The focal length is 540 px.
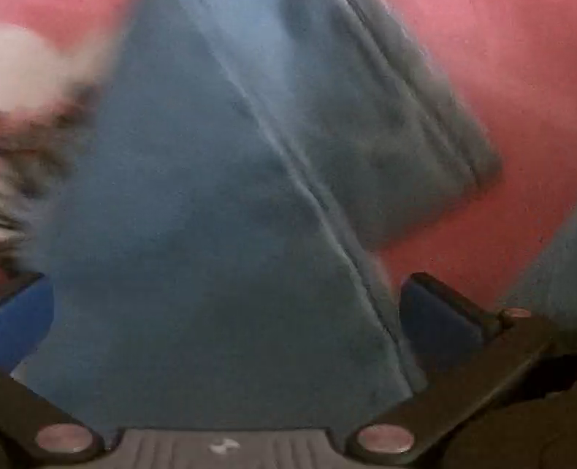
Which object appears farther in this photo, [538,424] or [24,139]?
[24,139]

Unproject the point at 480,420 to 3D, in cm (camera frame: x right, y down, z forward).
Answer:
(2.6, 2.5, 6.8)

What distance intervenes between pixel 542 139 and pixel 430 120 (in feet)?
0.133

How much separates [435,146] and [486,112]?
0.98 inches

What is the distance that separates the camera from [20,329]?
10.7cm

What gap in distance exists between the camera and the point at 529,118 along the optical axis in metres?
0.173

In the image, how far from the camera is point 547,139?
6.68 inches

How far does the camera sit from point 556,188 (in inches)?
6.48

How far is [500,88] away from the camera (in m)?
0.180

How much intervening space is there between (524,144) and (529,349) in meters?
0.106

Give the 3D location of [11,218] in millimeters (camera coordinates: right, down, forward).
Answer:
(-113, -5, 204)

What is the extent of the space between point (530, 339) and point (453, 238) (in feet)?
0.272

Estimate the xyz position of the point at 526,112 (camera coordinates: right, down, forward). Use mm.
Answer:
(84, -40, 174)

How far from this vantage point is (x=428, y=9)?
196 millimetres

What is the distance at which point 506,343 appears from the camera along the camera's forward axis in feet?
0.287

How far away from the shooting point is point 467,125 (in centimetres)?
17.3

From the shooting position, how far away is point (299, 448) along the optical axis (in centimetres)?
6.5

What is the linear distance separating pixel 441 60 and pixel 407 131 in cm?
3.8

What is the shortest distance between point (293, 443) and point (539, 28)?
0.182 meters
